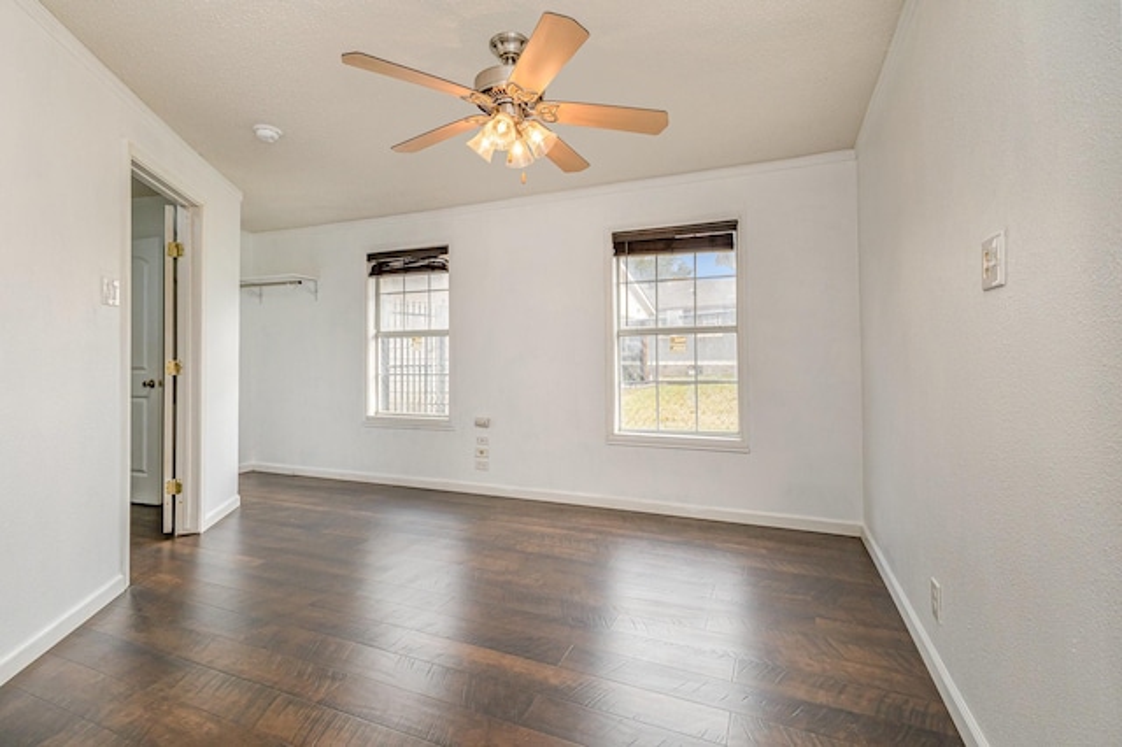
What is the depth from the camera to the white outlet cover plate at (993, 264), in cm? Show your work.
Edge pixels: (993, 234), (994, 289)
Physical size across the view ≈ 14.2 cm
Size in pixels = √((994 − 993)² + (289 − 234)²) = 55 px
Focal length ≈ 530 px
Distance from the camera = focal length × physical size / size in pixels = 530 × 14.2 / 55 = 136.8 cm
